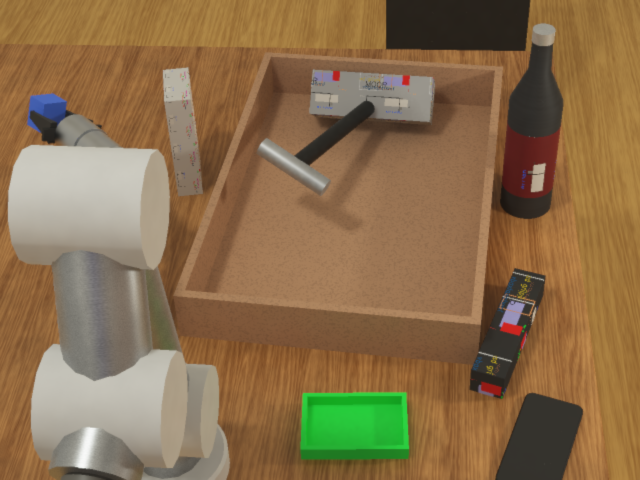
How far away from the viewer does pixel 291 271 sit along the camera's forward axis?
5.341 ft

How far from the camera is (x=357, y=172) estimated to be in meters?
1.796

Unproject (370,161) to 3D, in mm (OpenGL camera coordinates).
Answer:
(80, 125, -1816)

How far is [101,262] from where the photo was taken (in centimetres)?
97.7

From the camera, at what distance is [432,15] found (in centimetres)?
287.7

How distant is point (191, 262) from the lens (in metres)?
1.542

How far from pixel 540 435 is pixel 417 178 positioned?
1.737 feet

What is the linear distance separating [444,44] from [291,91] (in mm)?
1060

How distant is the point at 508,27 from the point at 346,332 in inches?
63.20

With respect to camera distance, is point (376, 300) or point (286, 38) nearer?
point (376, 300)

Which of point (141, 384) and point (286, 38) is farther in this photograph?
point (286, 38)

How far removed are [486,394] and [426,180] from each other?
1.444ft

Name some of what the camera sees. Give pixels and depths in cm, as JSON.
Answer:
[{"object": "hammer", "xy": [314, 150], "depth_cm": 164.4}, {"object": "block", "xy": [47, 108], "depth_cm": 169.8}]

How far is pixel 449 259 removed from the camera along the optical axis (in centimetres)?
163.6

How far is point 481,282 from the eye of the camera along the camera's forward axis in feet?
4.898

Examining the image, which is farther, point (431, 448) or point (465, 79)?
point (465, 79)

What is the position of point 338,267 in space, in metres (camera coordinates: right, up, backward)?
(0.026, -0.039, -1.631)

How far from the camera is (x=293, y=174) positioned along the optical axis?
1.601 metres
